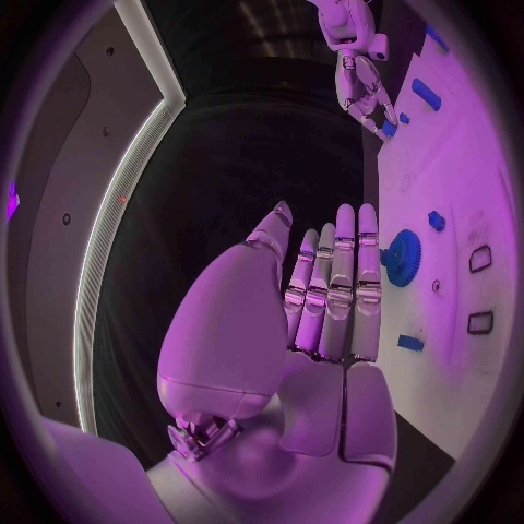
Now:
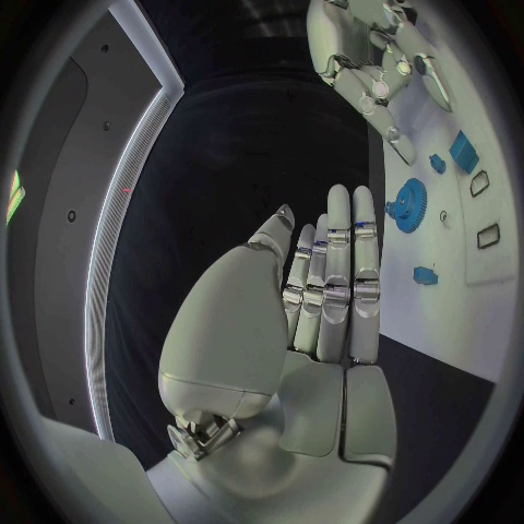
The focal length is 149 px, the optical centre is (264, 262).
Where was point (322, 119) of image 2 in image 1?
[320, 145]
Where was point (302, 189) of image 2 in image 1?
[296, 217]
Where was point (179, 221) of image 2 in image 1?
[172, 237]
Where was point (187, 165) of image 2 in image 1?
[183, 180]
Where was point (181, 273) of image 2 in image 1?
[172, 291]
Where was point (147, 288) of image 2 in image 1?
[138, 301]
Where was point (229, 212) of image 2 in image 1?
[222, 234]
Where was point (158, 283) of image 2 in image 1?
[149, 297]
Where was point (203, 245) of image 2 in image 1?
[195, 265]
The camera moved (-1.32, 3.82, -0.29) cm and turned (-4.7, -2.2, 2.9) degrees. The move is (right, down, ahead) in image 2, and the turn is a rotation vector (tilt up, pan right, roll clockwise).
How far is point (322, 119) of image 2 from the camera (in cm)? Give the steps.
Same point in image 1: (320, 145)
Lens distortion: too large to triangulate
Depth ≈ 59.4 cm
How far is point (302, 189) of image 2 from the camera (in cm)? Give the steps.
Same point in image 1: (296, 217)
Lens distortion: too large to triangulate
Depth ≈ 58.0 cm
